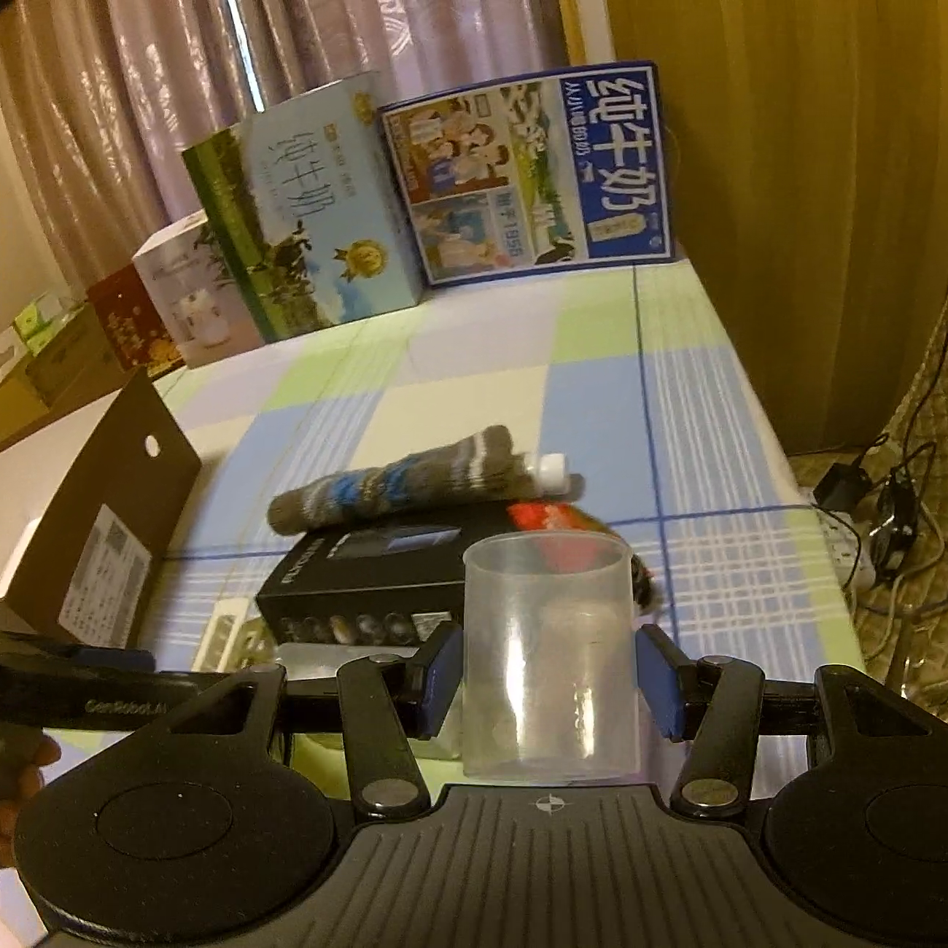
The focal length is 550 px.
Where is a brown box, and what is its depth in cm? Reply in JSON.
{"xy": [103, 524], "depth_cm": 30.3}
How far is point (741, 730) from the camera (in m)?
0.072
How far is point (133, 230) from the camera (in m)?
1.259
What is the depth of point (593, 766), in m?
0.111
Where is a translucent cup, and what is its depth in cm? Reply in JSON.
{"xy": [548, 712], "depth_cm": 11.5}
